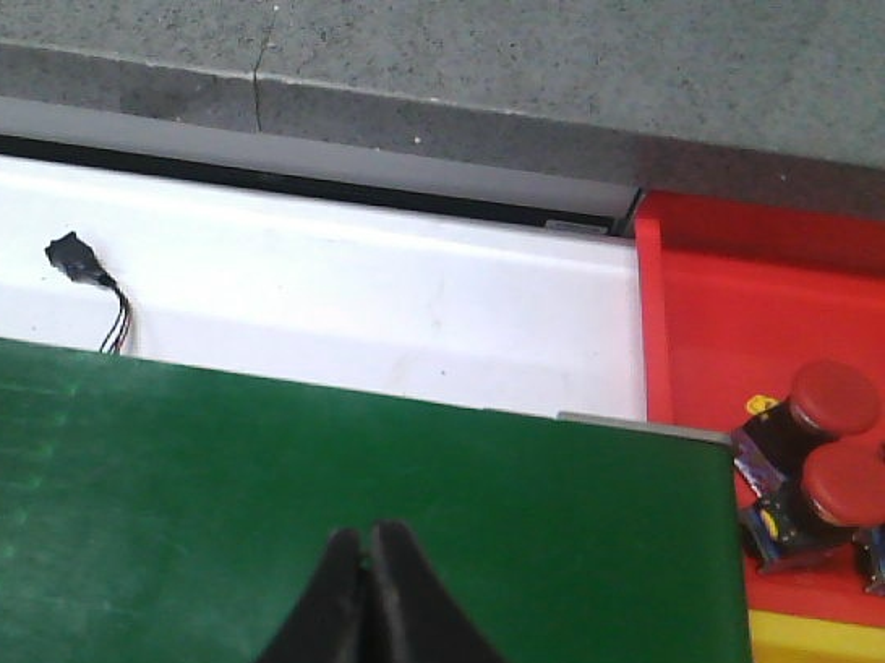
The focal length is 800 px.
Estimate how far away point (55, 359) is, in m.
0.351
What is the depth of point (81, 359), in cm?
35.2
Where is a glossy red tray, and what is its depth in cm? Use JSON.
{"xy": [752, 290], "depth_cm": 47.8}
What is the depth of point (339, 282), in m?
0.469
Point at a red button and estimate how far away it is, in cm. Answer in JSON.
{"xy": [843, 474], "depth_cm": 33.4}
